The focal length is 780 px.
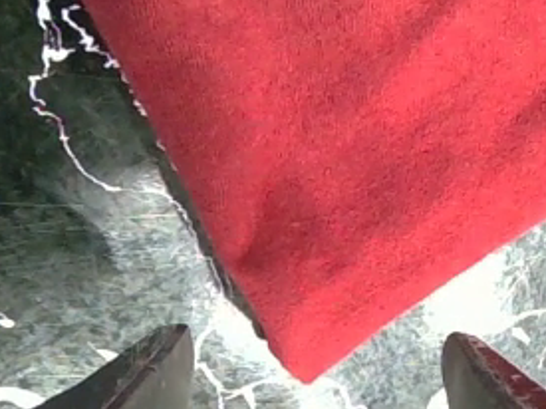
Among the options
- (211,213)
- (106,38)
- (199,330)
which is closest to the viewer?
(106,38)

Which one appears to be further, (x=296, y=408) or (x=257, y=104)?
(x=296, y=408)

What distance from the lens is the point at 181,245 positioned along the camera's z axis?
0.167 metres

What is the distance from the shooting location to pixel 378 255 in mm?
171

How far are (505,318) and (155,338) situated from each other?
0.464 feet

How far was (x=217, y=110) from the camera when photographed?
0.470 feet

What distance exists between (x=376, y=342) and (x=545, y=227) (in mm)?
63

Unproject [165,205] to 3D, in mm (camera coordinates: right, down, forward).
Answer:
(-22, 0, 161)

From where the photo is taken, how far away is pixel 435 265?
18.0 centimetres

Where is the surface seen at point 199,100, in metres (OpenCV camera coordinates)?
(-0.013, -0.019, 0.141)

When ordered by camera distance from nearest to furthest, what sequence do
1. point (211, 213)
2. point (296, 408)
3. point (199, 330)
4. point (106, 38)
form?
1. point (106, 38)
2. point (211, 213)
3. point (199, 330)
4. point (296, 408)

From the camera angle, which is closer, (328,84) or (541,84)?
(328,84)

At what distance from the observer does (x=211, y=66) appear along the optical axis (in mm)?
138

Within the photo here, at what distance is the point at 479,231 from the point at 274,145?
59 mm

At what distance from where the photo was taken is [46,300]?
158 mm

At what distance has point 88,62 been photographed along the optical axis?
14.0cm

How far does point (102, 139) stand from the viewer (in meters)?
0.147

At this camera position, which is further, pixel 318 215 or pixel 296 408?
pixel 296 408

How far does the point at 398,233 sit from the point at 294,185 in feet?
0.093

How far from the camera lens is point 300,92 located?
0.149 metres

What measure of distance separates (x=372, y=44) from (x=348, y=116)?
0.015 m

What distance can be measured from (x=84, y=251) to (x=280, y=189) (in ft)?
0.134

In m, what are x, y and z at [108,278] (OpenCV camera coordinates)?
(-0.034, 0.016, 0.162)
